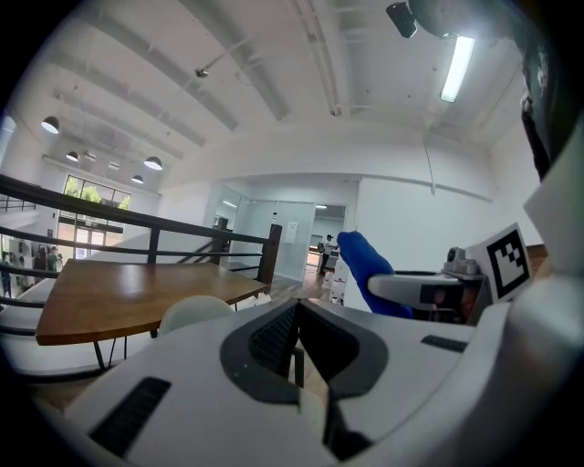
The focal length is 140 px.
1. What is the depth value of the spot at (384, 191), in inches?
63.9 in
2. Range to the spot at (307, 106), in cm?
200.0 cm
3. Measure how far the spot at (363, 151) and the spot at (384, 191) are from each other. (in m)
0.686 m
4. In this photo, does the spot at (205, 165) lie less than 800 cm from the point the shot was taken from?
Yep
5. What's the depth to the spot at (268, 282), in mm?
2120 mm
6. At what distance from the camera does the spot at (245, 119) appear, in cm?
257.8 cm
